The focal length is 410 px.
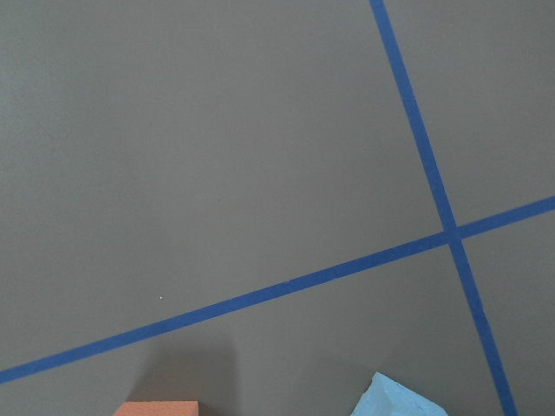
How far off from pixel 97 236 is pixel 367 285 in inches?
8.62

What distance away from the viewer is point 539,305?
0.310 meters

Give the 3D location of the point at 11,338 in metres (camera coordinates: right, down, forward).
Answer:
(-0.218, 0.107, 0.331)

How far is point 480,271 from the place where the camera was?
31.2 cm

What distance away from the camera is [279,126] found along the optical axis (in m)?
0.319

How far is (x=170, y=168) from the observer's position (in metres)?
0.324

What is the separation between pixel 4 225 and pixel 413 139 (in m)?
0.336

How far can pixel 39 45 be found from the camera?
32.9 centimetres

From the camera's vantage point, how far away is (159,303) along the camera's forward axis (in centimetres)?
32.5

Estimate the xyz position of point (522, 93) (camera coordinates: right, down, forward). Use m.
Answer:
(0.187, -0.087, 0.310)

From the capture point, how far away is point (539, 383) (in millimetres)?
309

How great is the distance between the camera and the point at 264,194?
32.0 cm

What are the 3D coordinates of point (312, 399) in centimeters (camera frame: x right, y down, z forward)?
(2.8, 15.1, 31.8)

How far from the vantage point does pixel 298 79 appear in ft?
1.045

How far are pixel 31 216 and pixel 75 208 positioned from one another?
0.038m

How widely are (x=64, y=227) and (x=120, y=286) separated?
0.216ft

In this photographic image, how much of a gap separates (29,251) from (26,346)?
0.078 metres

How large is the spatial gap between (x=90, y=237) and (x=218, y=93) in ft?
0.506
